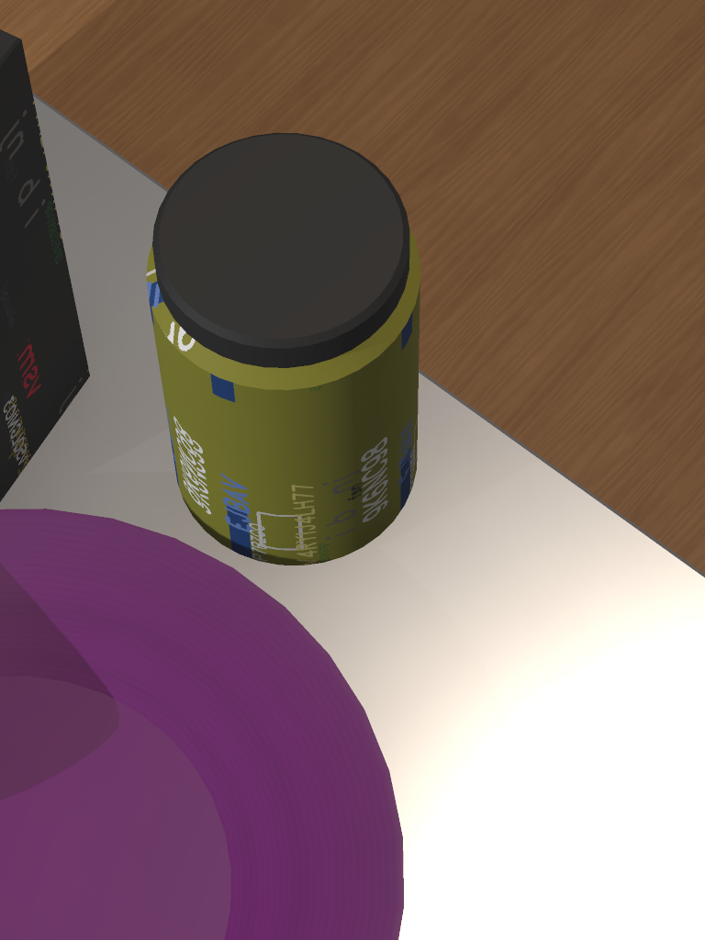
- Estimate the real-world distance between the spot at pixel (631, 767) and the spot at pixel (554, 702).
A. 2.1cm
B. 3.3cm
- B.
- Estimate the real-world distance between the jar at pixel (288, 346) and the spot at pixel (604, 603).
A. 10.6cm
B. 45.5cm
C. 28.0cm
D. 17.2cm
- D.
- Estimate the real-world distance between the spot at pixel (204, 464) and the spot at pixel (252, 196).
A. 5.7cm
B. 27.6cm
C. 16.3cm
D. 9.7cm
- D.
- Estimate the real-world distance between the spot at pixel (213, 504) and the spot at pixel (206, 669).
A. 2.9cm
B. 5.3cm
- B.
- Where along the depth axis is the jar at pixel (288, 346), counting from the camera?
A. 103.5cm
B. 52.0cm
C. 146.1cm
D. 73.3cm
- D.
- What's the camera's distance to the spot at pixel (252, 196)?
A. 111.8cm
B. 244.6cm
C. 165.4cm
D. 75.6cm
- D.
- Please report the distance between the lens and the spot at pixel (554, 702).
A. 164.5cm
B. 83.1cm
C. 42.0cm
- B.
